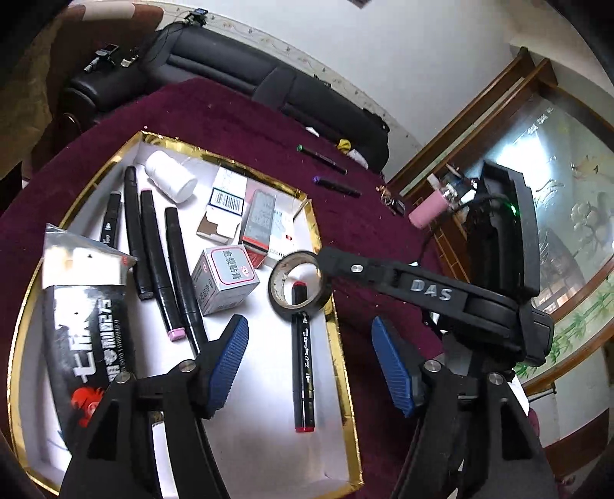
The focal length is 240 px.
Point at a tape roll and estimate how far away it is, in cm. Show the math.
Position in the image: (284, 309)
Edges: (282, 258), (312, 314)
Size in the image = √((312 − 282)² + (314 − 258)²) = 64 px
Physical size ≈ 5.8 cm
Distance from the camera = focal length × physical size / size in the image = 240 × 5.8 / 64 = 21.8 cm
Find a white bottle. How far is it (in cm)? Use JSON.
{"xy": [167, 174], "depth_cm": 18.6}
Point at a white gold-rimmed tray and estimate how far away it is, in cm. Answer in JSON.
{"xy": [263, 458], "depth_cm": 12.3}
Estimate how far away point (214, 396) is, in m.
0.070
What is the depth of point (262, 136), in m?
0.413
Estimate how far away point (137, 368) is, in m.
0.112
